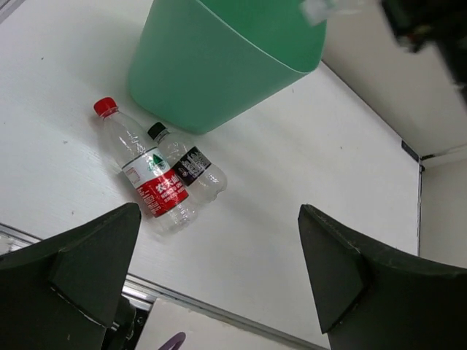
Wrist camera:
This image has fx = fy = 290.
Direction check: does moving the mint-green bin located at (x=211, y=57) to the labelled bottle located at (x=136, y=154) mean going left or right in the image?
left
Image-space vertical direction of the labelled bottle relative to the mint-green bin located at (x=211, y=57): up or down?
down
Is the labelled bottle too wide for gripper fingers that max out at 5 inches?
no
